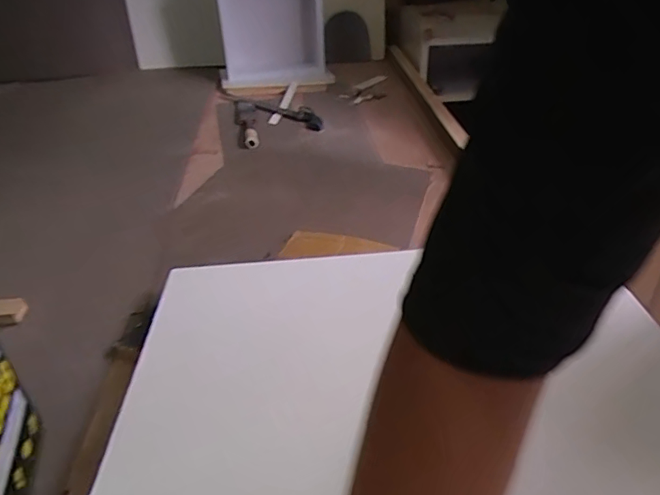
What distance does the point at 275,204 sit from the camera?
3.056 ft

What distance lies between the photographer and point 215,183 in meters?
0.992

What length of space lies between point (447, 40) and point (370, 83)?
247 millimetres

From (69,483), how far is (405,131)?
1.010 m

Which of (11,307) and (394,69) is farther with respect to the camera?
(394,69)

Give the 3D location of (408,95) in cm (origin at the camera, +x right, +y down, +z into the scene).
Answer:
(22.2, -43.2, 138.6)

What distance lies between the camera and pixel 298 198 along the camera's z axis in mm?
943

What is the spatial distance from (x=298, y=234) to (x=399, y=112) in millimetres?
637

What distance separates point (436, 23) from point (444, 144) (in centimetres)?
48.2

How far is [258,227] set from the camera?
91.6 cm

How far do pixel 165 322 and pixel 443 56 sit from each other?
1131 mm

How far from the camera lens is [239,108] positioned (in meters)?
1.294

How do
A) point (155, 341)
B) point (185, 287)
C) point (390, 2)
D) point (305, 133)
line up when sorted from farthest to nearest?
point (390, 2)
point (305, 133)
point (185, 287)
point (155, 341)

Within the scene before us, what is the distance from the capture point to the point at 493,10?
1.565 meters

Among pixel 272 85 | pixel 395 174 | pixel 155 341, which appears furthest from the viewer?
pixel 272 85

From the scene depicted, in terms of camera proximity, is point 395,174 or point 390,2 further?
point 390,2

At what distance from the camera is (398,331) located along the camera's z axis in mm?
272

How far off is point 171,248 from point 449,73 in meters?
0.971

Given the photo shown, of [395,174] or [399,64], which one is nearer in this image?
[395,174]

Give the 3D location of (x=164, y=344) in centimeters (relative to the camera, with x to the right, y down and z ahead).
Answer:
(-19.8, 11.7, 60.9)

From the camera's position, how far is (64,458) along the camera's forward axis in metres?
0.530

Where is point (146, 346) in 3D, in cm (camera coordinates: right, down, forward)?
(-21.5, 11.6, 59.8)

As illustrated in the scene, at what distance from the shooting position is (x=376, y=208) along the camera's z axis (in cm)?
94.2
